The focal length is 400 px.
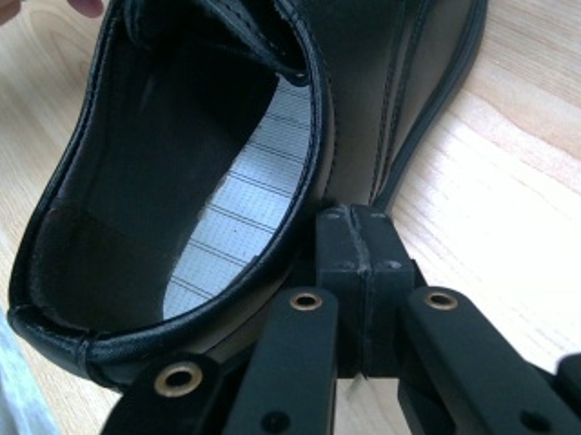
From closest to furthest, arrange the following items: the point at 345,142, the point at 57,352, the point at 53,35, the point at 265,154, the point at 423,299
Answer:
the point at 423,299 < the point at 57,352 < the point at 345,142 < the point at 265,154 < the point at 53,35

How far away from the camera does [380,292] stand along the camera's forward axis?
77mm

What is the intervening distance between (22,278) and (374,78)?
11.8 cm

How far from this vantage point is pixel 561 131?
149 millimetres

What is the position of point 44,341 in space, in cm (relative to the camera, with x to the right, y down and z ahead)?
(-5.7, 2.9, 9.5)

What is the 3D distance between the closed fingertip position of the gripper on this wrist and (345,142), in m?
0.030

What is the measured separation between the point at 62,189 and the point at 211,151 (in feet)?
0.233

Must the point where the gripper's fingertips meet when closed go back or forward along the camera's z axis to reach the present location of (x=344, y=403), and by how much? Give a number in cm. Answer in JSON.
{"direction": "forward", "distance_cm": 3.7}

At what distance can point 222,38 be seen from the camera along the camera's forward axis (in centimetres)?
17.1

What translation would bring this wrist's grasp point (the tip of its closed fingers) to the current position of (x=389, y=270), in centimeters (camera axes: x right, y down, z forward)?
(0.3, 0.4, -3.5)

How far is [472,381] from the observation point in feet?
0.171

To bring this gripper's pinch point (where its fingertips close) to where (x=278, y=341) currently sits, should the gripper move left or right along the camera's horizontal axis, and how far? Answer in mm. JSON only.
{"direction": "left", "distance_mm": 18}

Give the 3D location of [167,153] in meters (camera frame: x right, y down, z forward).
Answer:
(-0.053, -0.028, 0.176)

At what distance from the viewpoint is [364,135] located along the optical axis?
5.12 inches

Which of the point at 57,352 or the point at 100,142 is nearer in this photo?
the point at 57,352

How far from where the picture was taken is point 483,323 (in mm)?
64

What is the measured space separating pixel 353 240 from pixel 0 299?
0.755 ft

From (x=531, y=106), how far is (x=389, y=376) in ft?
0.444

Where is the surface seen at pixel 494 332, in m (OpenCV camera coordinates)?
(0.033, 0.019, 0.061)

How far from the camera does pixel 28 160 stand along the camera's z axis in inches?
10.26

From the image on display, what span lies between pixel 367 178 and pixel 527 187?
0.211 ft

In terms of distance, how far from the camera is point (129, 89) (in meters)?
0.157

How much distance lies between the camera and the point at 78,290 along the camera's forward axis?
13.3 centimetres

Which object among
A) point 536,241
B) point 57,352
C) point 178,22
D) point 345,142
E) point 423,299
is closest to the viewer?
point 423,299

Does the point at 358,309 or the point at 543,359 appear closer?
the point at 358,309

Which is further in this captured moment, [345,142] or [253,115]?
[253,115]

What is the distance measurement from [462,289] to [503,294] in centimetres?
1.5
